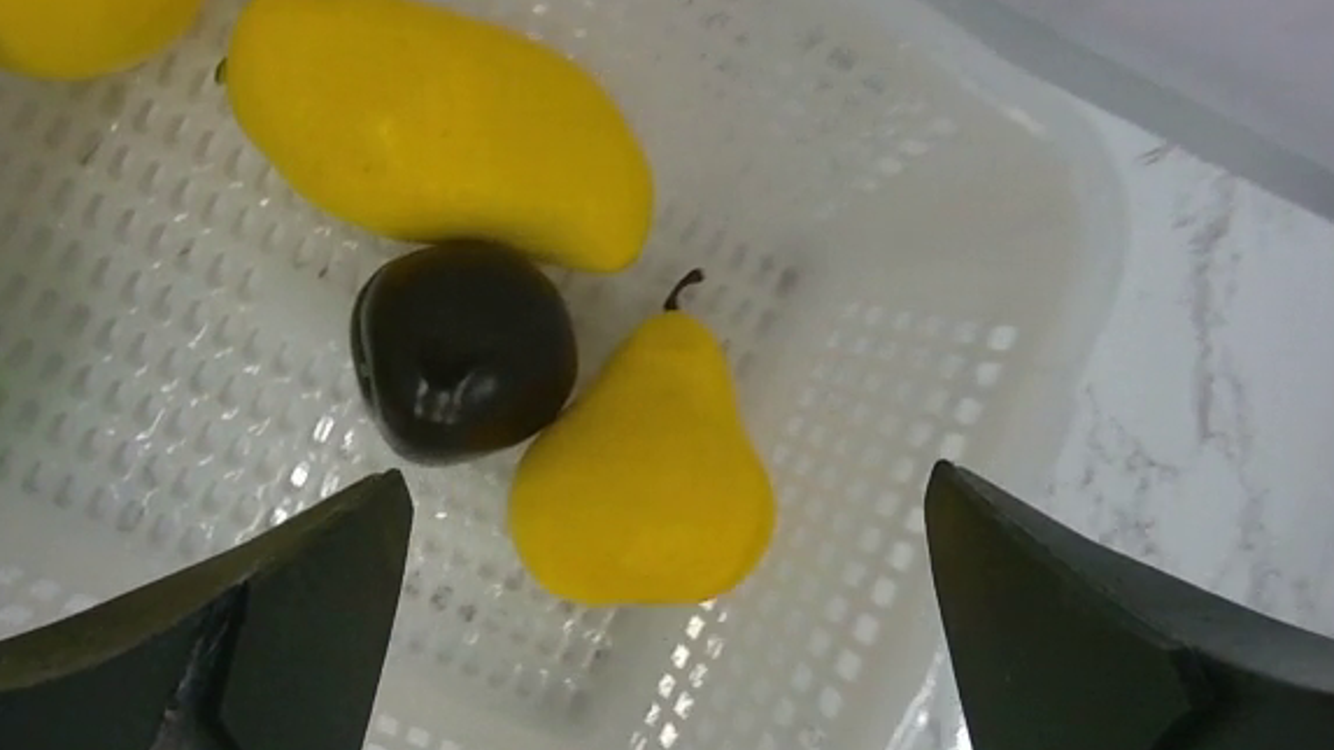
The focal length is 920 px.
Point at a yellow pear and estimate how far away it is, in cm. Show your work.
Pixel: (641, 487)
Edges: (562, 598), (737, 399)
Size in pixels = sqrt((737 - 562)**2 + (598 - 399)**2) = 265 px
Actual size ~ 7.6 cm
Depth = focal length * actual size / size in pixels = 920 * 7.6 / 265 = 26.4 cm
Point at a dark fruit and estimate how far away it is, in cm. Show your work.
Pixel: (464, 348)
Edges: (359, 383), (567, 313)
Size in pixels = sqrt((567 - 359)**2 + (383 - 313)**2) = 219 px
Actual size ~ 5.8 cm
Depth = focal length * actual size / size in pixels = 920 * 5.8 / 219 = 24.4 cm
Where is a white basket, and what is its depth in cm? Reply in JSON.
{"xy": [939, 278], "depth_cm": 26.9}
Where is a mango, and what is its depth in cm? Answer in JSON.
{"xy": [438, 126], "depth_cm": 23.4}
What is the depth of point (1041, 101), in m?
0.217
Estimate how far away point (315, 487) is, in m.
0.286
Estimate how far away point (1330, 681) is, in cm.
7.1
